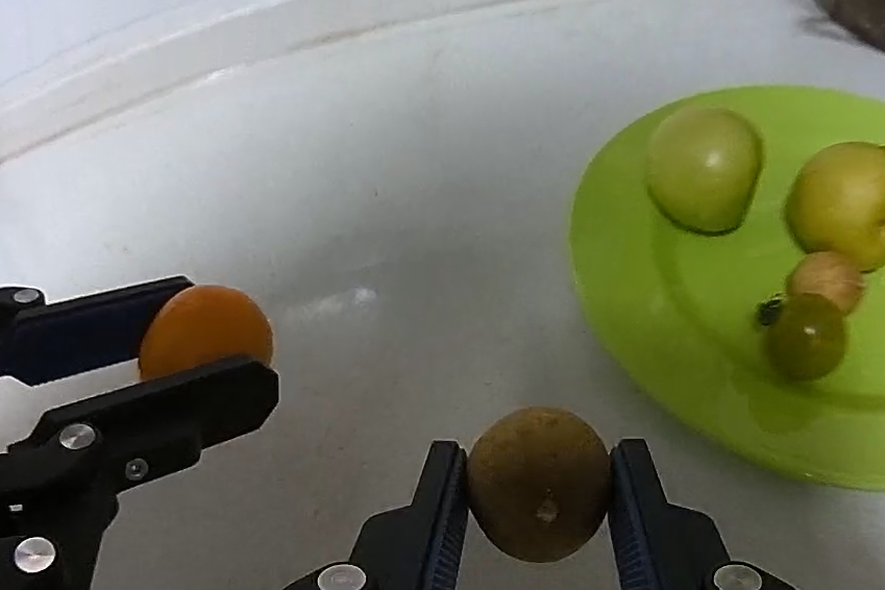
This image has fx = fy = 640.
Which is horizontally closer to the image's right edge, the brown round fruit at pixel <536, 478> or the small orange at pixel <205, 323>?
Answer: the brown round fruit
Which side of the small orange at pixel <205, 323> needs a block so the brown round fruit at pixel <536, 478> can't slide sideways into it, right or left, from the camera's view?
Answer: right
